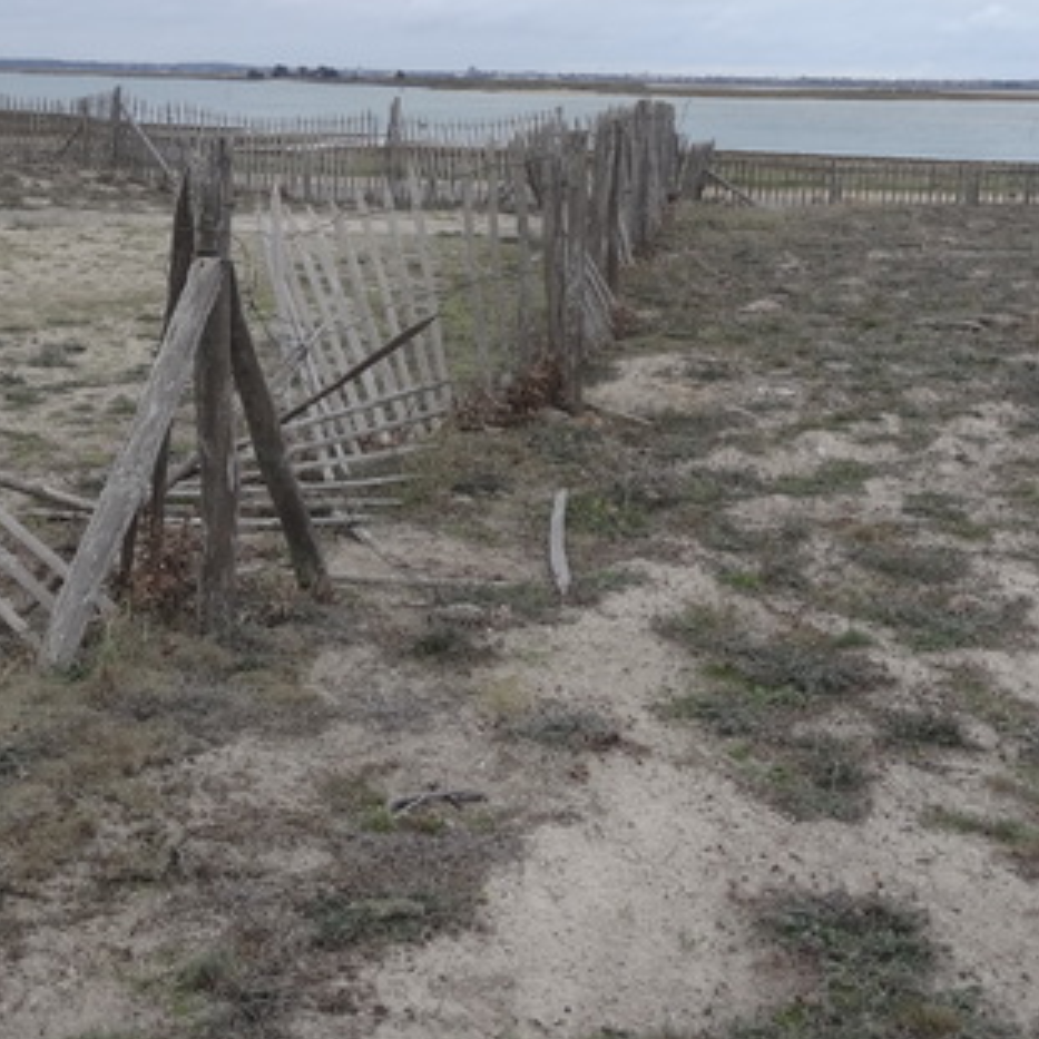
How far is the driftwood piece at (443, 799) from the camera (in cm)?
365.8
